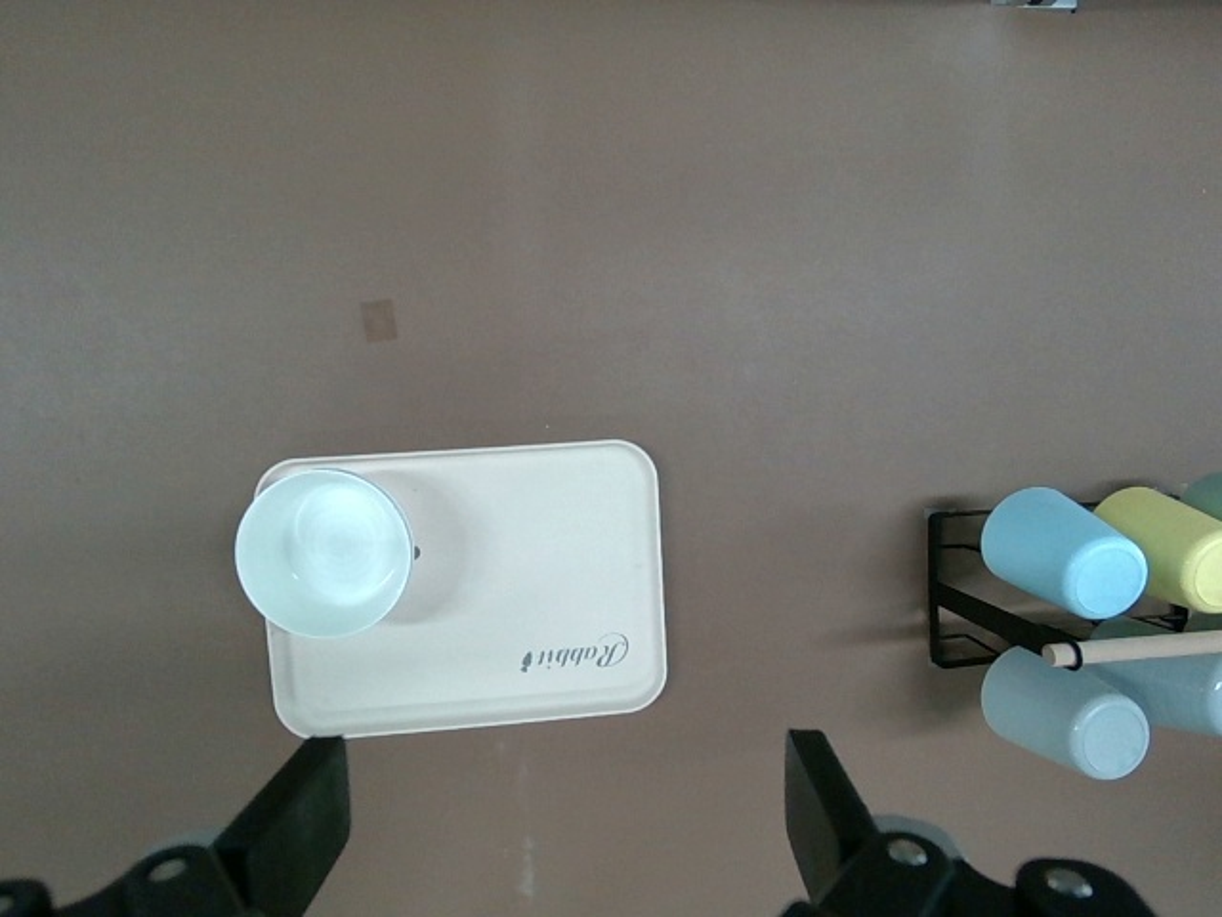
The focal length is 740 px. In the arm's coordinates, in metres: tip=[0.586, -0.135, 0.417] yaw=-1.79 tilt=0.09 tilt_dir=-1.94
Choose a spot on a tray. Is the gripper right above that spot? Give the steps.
Tray: at (527, 619)
Where the gripper would land: (558, 492)
Error right in the image ≈ -0.027 m
Error up in the image ≈ -0.101 m
Image right, in the arm's axes = (cos(yaw), sin(yaw)) = (cos(-1.79), sin(-1.79)) = (-0.217, -0.976)
Image up, in the arm's axes = (-sin(yaw), cos(yaw)) = (0.976, -0.217)
Move = error right × image right + error up × image up = -0.027 × (-0.217, -0.976) + (-0.101) × (0.976, -0.217) = (-0.093, 0.048) m
New position = tip + move = (0.586, -0.135) + (-0.093, 0.048) = (0.493, -0.087) m
Distance to move = √((-0.093)² + 0.048²) = 0.105 m
Lined up (within 0.02 m)? 0.105 ≥ 0.02, so no
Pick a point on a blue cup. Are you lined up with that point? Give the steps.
Blue cup: at (1045, 543)
Where the gripper would land: (558, 492)
Error right in the image ≈ 0.323 m
Error up in the image ≈ -0.027 m
Image right, in the arm's axes = (cos(yaw), sin(yaw)) = (cos(-1.79), sin(-1.79)) = (-0.217, -0.976)
Image up, in the arm's axes = (-sin(yaw), cos(yaw)) = (0.976, -0.217)
Move = error right × image right + error up × image up = 0.323 × (-0.217, -0.976) + (-0.027) × (0.976, -0.217) = (-0.096, -0.309) m
New position = tip + move = (0.586, -0.135) + (-0.096, -0.309) = (0.490, -0.444) m
Distance to move = √((-0.096)² + (-0.309)²) = 0.324 m
Lined up (within 0.02 m)? 0.324 ≥ 0.02, so no
